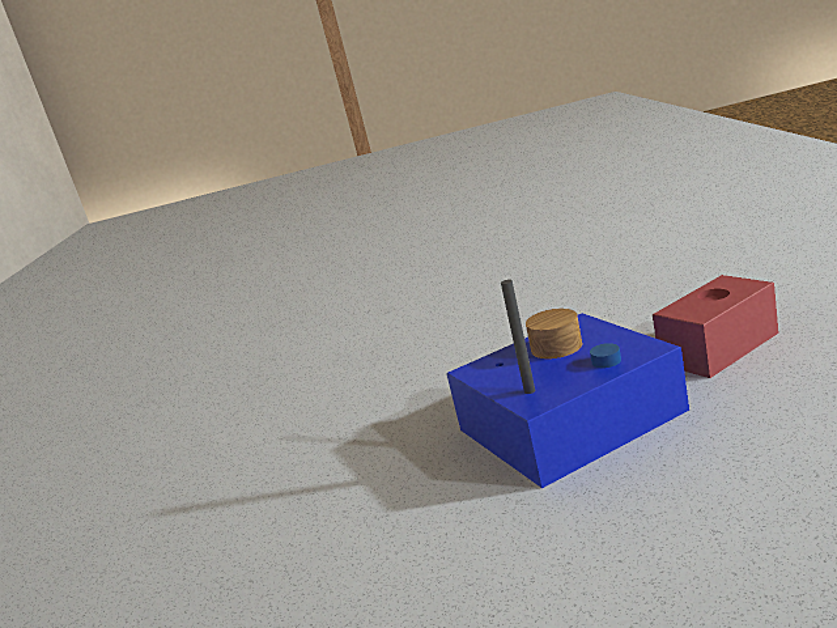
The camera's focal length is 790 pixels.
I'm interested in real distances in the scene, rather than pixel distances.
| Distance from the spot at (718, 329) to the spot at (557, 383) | 0.105 meters |
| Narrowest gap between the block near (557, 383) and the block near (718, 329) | 0.026 meters |
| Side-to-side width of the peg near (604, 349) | 0.015 meters |
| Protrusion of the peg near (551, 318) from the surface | 0.017 meters |
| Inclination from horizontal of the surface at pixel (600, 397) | 90 degrees |
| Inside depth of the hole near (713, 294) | 0.004 meters |
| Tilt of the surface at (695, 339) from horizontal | 90 degrees |
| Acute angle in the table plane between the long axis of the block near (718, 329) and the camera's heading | 61 degrees |
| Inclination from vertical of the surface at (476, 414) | 0 degrees |
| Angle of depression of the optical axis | 20 degrees |
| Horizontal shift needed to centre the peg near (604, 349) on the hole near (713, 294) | 0.098 meters |
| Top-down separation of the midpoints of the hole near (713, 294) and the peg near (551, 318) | 0.102 meters |
